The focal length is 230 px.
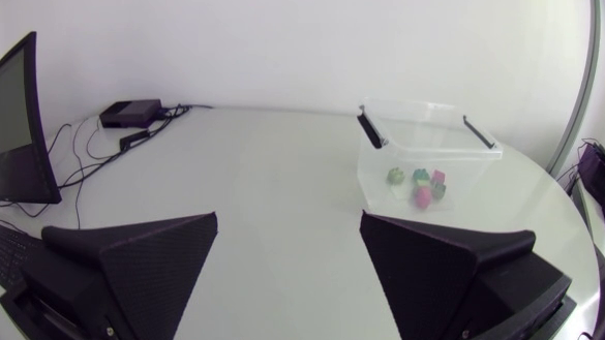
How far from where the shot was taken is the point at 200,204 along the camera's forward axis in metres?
0.432

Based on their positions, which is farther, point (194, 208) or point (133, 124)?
point (133, 124)

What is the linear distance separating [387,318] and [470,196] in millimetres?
393

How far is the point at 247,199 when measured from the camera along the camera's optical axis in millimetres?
454

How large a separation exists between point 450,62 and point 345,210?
61.8 centimetres

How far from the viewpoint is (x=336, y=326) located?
10.95 inches

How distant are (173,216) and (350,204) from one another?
0.352 metres

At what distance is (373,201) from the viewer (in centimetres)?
43.4

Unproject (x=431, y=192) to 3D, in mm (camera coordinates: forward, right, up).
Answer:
(398, 247, -46)

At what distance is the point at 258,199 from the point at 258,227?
0.068 meters

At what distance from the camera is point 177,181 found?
47.3cm

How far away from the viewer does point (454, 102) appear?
702 millimetres

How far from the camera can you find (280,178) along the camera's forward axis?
507mm

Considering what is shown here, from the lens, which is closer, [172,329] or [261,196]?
[172,329]

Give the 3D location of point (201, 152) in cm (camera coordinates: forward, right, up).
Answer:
(56.1, -26.0, 4.4)

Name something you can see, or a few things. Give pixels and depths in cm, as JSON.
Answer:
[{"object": "container", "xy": [421, 154], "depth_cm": 30.3}]

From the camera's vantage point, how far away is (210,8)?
0.537 meters

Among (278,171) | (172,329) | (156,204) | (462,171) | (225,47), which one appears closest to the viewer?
(172,329)
